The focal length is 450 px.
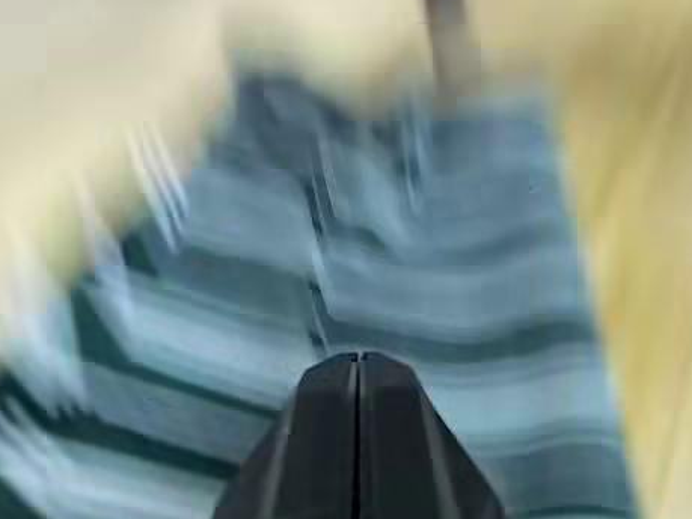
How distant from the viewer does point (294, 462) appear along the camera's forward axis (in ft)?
0.197

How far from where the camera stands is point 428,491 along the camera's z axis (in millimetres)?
56

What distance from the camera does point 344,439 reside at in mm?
63

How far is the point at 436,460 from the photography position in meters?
0.059

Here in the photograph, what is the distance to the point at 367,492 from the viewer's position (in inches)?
2.21
